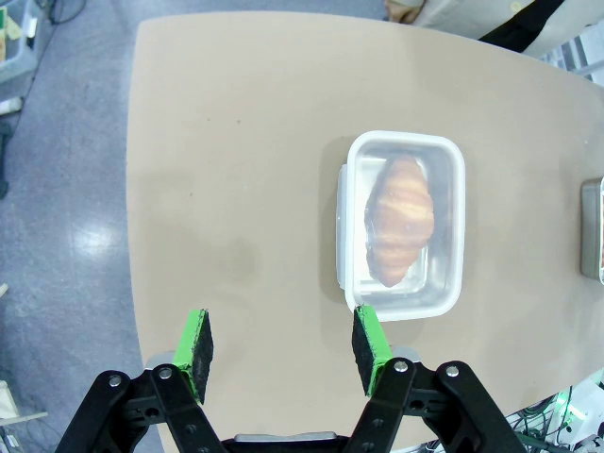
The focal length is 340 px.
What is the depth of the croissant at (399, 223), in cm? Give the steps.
Actual size: about 13.6 cm
Edge pixels: (396, 159), (402, 279)
Apparent size = sqrt((402 - 396)^2 + (279 - 159)^2) = 120 px
Distance from the camera = focal length * actual size / apparent size = 340 * 13.6 / 120 = 38.5 cm
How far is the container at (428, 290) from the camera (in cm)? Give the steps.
Actual size: about 20.9 cm
Edge pixels: (400, 132), (400, 319)
Apparent size = 319 - 132 = 187 px
Distance from the camera = focal length * actual size / apparent size = 340 * 20.9 / 187 = 38.0 cm
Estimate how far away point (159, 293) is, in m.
0.36
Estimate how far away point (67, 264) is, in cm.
114.1
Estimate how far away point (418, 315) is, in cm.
36.9
